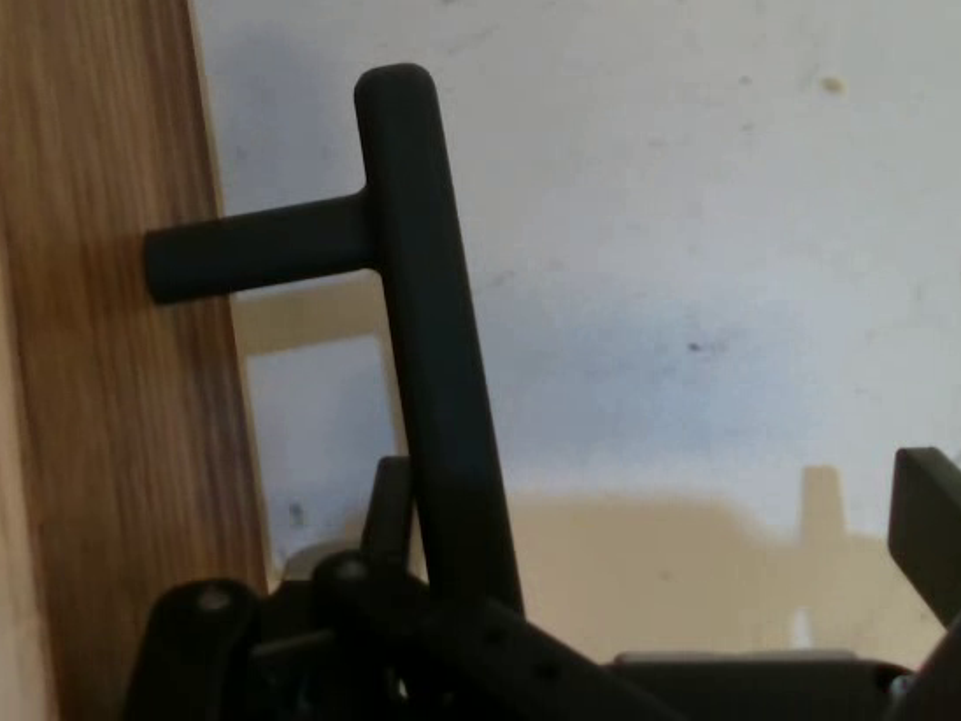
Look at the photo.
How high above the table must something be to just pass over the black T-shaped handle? Its top is 69mm up.
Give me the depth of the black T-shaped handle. I'd estimate 181mm.
